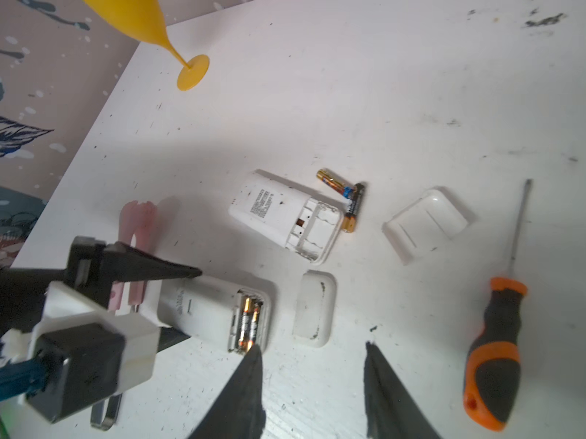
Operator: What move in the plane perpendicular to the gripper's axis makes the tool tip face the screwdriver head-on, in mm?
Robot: Right by 101 mm and down by 50 mm
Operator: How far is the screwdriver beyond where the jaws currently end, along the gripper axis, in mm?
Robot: Roughly 22 mm
